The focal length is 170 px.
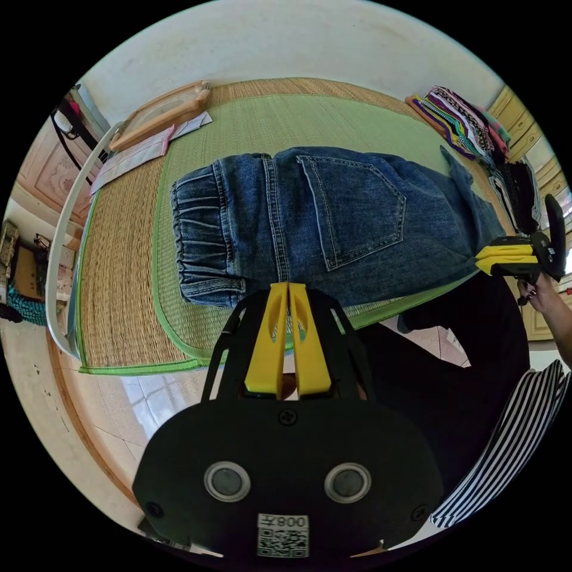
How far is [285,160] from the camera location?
247mm

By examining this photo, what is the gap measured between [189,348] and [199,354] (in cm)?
2.2

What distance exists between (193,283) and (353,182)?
336mm

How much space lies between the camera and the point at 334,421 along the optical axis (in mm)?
46

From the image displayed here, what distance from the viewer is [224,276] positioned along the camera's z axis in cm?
24.1

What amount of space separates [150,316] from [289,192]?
0.339 meters

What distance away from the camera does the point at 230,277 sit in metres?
0.243

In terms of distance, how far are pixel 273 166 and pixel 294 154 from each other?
0.198 feet

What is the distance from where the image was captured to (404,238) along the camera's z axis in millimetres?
281

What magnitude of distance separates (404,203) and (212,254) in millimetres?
391

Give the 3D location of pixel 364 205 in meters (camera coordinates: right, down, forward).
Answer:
(0.143, -0.161, 0.274)

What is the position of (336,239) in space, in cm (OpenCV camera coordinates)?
(8.0, -8.6, 26.7)

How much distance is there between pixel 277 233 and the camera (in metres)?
0.256

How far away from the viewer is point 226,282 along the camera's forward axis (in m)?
0.238

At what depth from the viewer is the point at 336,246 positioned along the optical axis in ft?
0.878

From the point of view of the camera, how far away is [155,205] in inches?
11.45

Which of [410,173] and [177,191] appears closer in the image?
[177,191]

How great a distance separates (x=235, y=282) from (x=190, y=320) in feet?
0.351

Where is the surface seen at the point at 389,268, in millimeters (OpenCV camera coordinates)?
(184, -42, 275)

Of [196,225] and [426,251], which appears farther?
[426,251]
